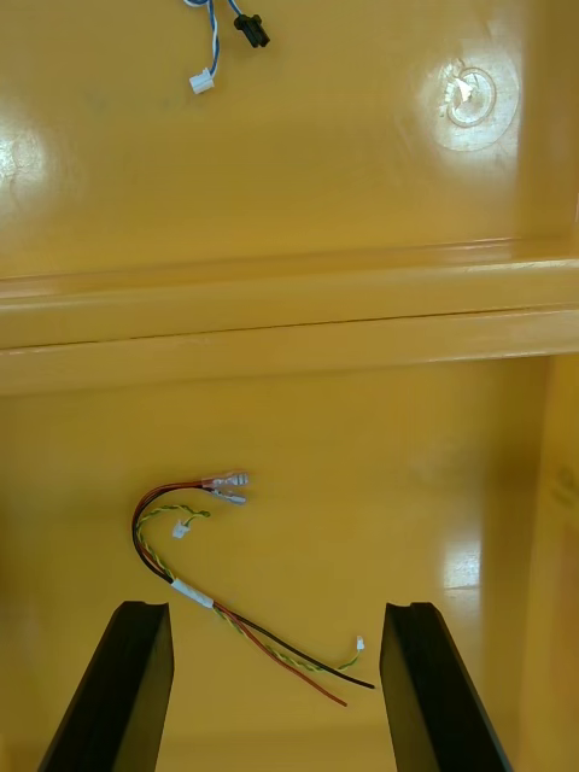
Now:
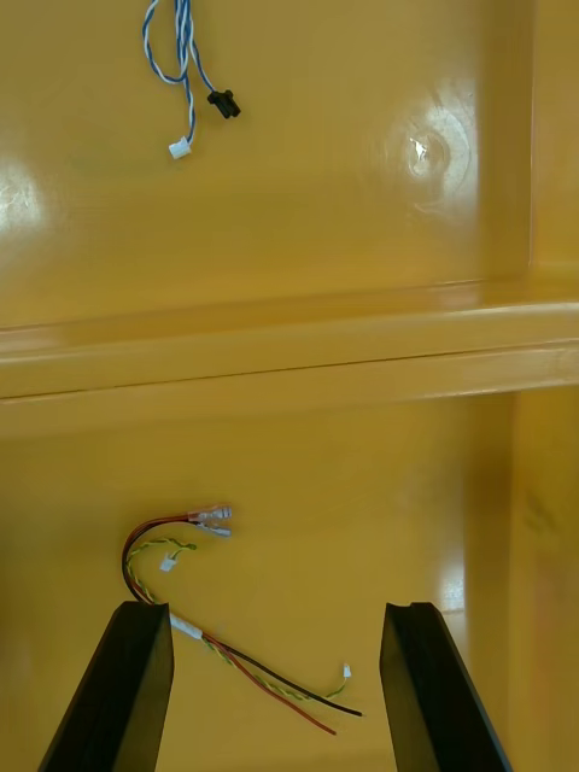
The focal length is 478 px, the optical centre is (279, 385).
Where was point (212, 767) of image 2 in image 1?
[220, 734]
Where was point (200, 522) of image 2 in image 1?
[214, 489]
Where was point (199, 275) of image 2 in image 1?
[220, 225]
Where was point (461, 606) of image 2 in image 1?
[479, 582]
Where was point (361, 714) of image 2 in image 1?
[373, 687]
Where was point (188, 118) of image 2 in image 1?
[212, 47]
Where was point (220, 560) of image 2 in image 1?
[233, 528]
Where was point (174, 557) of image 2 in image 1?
[187, 524]
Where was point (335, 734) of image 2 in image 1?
[346, 705]
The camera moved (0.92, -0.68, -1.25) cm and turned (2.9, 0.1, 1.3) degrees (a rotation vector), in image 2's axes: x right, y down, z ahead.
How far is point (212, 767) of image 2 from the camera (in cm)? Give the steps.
In image 1: (220, 734)
Lens distortion: too large to triangulate
Depth ≈ 27.5 cm
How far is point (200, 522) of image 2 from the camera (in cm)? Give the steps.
In image 1: (214, 489)
Lens distortion: small
Without the rotation = (214, 489) rotated by (-2.9, -0.1, -1.3) degrees = (215, 516)
Disparity in x = 215 - 200 = 15 px
Pixels from centre = 215 - 279 = -64 px
Depth = (focal length × move right - pixels from centre × move ahead) / disparity = (478 × 0.92 - (-64) × (-1.25)) / 15 = (439.76 - 80) / 15 = 359.76 / 15 = 24.0 cm
